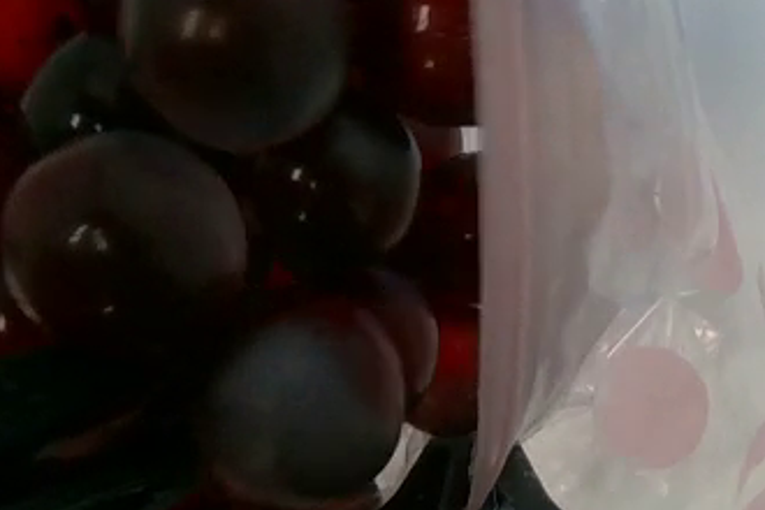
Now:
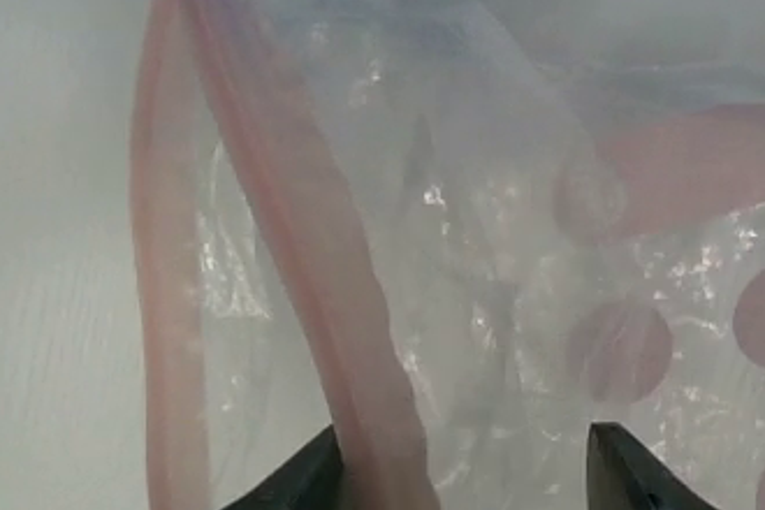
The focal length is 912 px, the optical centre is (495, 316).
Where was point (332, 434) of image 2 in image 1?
on the gripper
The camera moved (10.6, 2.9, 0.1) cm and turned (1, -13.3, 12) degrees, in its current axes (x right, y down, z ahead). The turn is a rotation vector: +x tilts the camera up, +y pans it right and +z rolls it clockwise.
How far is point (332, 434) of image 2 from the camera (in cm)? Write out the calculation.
Same point in image 1: it moves with the camera, so can't triangulate
Depth ≈ 13.5 cm
